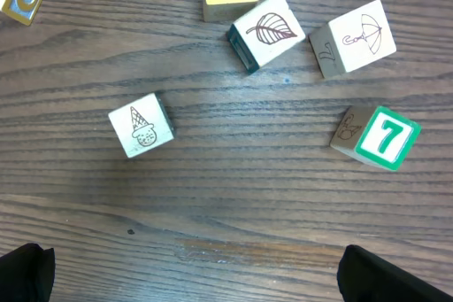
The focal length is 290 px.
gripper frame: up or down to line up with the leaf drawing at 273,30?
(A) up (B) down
A
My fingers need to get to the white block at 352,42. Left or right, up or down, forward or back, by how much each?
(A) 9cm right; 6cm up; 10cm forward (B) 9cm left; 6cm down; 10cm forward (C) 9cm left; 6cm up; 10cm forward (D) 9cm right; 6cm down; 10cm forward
A
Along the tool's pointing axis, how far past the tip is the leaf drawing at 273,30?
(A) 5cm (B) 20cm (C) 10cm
C
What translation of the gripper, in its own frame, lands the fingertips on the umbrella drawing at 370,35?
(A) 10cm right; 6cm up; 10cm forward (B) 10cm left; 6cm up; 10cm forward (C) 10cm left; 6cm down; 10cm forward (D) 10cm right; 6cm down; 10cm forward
A
